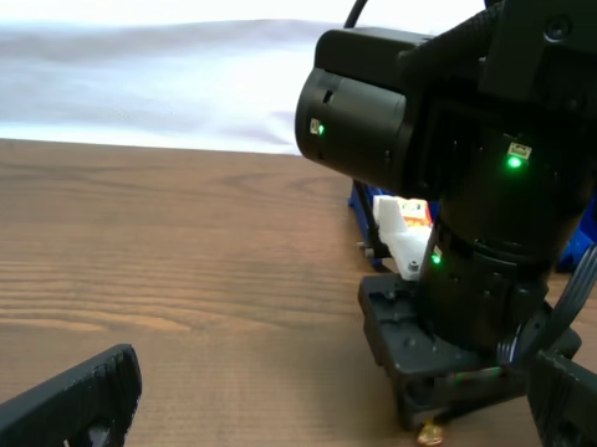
The spot at (383, 36) sits 6.2 inches from the camera.
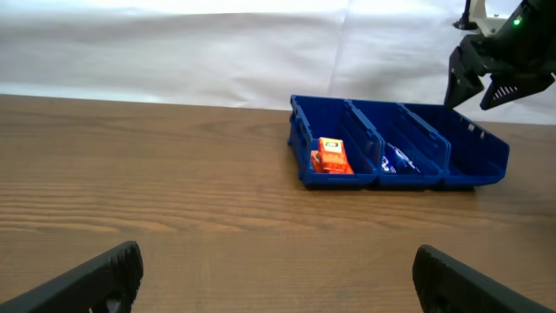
The spot at (241, 156) sits 17.8 inches from the camera.
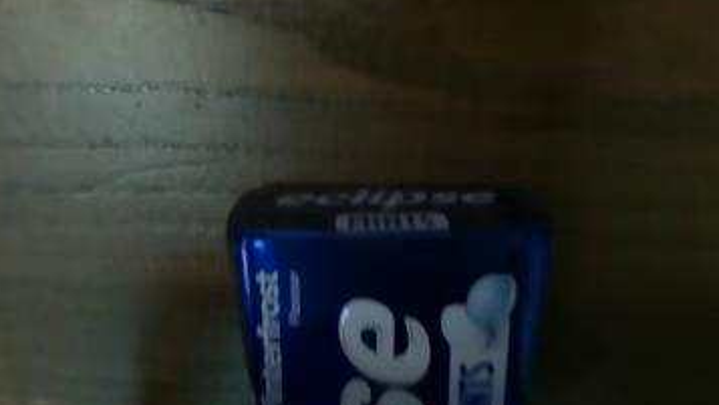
The spot at (99, 3) sits 3.5 inches from the camera.
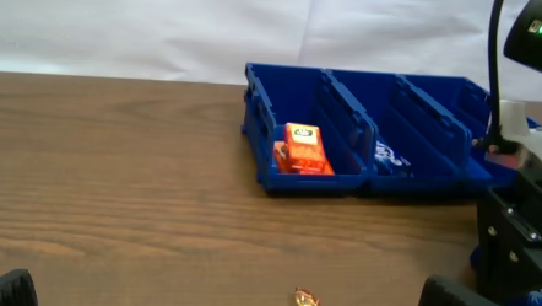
The spot at (49, 38) sits 20.8 inches from the camera.
